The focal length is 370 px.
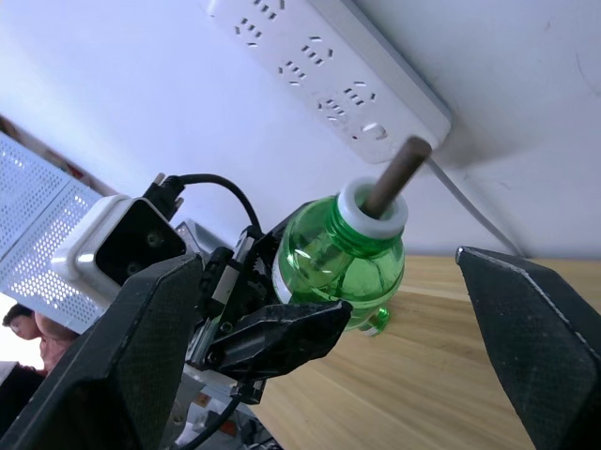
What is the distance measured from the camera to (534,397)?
7.2 cm

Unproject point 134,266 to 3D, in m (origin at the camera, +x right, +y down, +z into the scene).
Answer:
(-0.076, 0.018, 0.166)

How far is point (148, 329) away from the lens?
6.9cm

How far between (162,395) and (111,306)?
0.02 meters

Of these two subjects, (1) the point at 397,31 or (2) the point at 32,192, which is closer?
(1) the point at 397,31

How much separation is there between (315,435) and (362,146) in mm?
334

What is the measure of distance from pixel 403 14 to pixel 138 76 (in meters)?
0.39

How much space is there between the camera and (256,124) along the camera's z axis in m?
0.42

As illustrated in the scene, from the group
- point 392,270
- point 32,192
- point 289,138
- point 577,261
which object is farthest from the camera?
point 32,192

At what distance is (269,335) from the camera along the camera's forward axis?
13.7 centimetres

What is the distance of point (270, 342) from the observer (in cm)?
13.6

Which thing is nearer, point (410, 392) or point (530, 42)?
point (530, 42)

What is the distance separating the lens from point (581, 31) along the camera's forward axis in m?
0.17

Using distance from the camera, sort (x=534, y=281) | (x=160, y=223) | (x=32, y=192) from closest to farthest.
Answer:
(x=534, y=281), (x=160, y=223), (x=32, y=192)

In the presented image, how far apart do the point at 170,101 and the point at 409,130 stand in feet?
1.21

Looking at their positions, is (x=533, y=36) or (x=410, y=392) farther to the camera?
(x=410, y=392)

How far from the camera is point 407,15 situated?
21.6cm

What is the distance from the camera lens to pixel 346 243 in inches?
4.85

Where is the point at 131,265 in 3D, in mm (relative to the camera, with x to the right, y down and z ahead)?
(-77, 17, 165)

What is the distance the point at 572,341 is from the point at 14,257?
1.53 meters

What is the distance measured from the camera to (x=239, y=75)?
0.35 m

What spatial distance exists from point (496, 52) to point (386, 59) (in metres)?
0.06

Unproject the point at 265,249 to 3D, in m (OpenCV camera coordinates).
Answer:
(-0.020, 0.012, 0.199)
